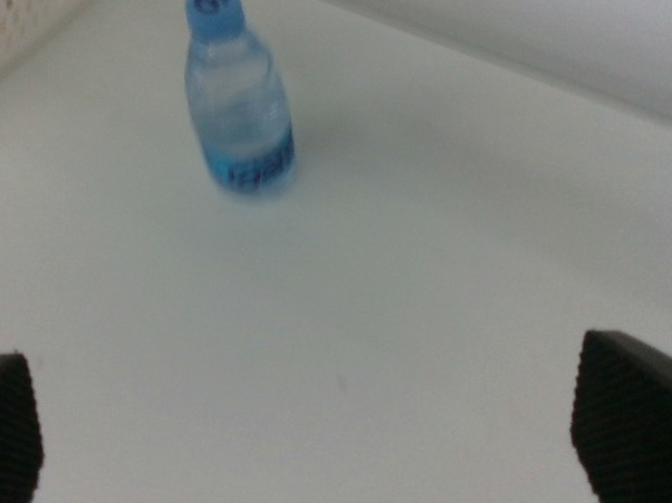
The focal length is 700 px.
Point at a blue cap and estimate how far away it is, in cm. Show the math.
Position in the image: (216, 20)
Edges: (187, 19), (240, 6)
Size in the image = √((240 - 187)² + (19 - 6)²) = 55 px
Real size ≈ 2.9 cm
Distance from the camera = focal length × real size / size in the image = 700 × 2.9 / 55 = 36.9 cm
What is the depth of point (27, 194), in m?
0.510
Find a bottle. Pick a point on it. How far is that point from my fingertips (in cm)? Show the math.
Where the fingertips would meet: pixel (312, 417), depth ≈ 11.9 cm
Bottle: pixel (237, 99), depth ≈ 41.6 cm
Ahead = object depth - fingertip depth = 41.6 - 11.9 = 29.7 cm
Right of the fingertips ≈ -2.6 cm
Down from the fingertips ≈ -10.9 cm
Straight-line distance = √(ahead² + right² + down²) = √(29.7² + (-2.6)² + (-10.9)²) = 31.7 cm
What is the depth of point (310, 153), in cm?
51.5
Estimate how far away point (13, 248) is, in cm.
48.6
